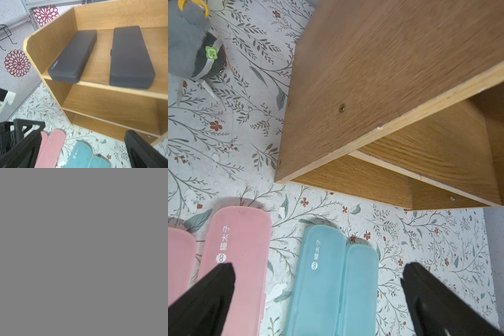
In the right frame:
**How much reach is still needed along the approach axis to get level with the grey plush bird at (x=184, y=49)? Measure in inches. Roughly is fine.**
approximately 7 inches

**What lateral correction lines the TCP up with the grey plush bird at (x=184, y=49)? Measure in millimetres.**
150 millimetres to the left

